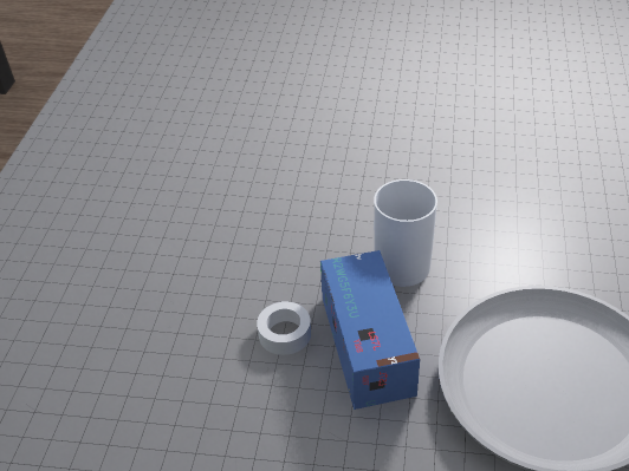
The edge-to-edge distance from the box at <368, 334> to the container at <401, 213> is 0.01m.
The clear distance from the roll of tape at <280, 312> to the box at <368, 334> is 0.02m.
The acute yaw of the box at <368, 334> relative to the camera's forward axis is 9°.
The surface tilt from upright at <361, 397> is 0°.
